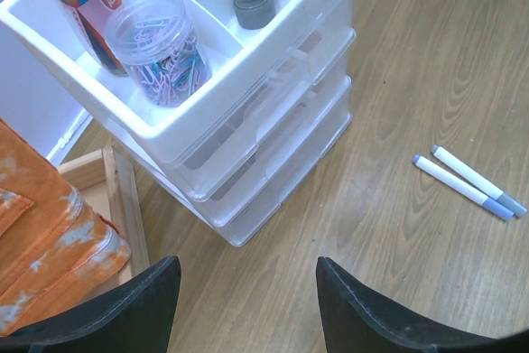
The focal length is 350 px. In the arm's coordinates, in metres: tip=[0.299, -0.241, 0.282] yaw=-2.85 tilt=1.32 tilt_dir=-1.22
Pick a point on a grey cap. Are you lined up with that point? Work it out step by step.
Grey cap: pixel (255, 13)
Where the gripper would land, going straight down: (308, 340)
Gap right in the image ~ -0.008 m
Gap up in the image ~ 0.220 m
Image right, in the arm's axes = (cos(yaw), sin(yaw)) = (cos(-2.85), sin(-2.85)) = (-0.958, -0.287)
Image up, in the arm's axes = (-sin(yaw), cos(yaw)) = (0.287, -0.958)
Move = gap right * image right + gap up * image up = -0.008 * (-0.958, -0.287) + 0.220 * (0.287, -0.958) = (0.071, -0.208) m
Target = tip + move = (0.299, -0.241) + (0.071, -0.208) = (0.370, -0.449) m
Distance to move = sqrt(0.071**2 + (-0.208)**2) = 0.220 m
Lined up (within 0.02 m)? 0.220 >= 0.02, so no
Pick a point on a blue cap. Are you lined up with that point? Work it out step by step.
Blue cap: pixel (491, 205)
Where the gripper would land, going straight down: (308, 340)
Gap right in the image ~ 0.211 m
Gap up in the image ~ 0.137 m
Image right, in the arm's axes = (cos(yaw), sin(yaw)) = (cos(-2.85), sin(-2.85)) = (-0.958, -0.287)
Image up, in the arm's axes = (-sin(yaw), cos(yaw)) = (0.287, -0.958)
Move = gap right * image right + gap up * image up = 0.211 * (-0.958, -0.287) + 0.137 * (0.287, -0.958) = (-0.163, -0.192) m
Target = tip + move = (0.299, -0.241) + (-0.163, -0.192) = (0.136, -0.433) m
Distance to move = sqrt((-0.163)**2 + (-0.192)**2) = 0.252 m
Lined up (within 0.02 m)? 0.252 >= 0.02, so no
